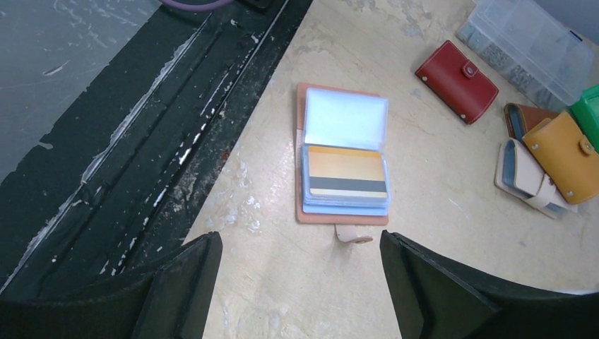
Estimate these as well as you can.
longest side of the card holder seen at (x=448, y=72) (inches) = 4.1
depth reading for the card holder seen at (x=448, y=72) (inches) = 16.2
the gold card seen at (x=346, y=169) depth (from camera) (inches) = 12.8
